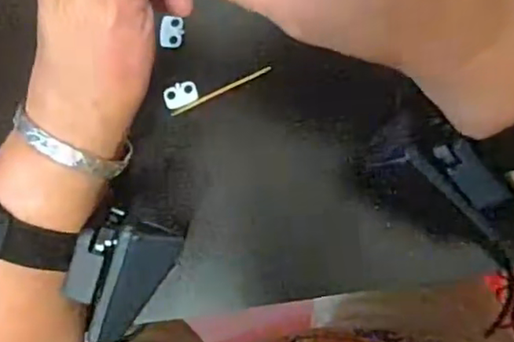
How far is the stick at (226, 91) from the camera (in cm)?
34.5
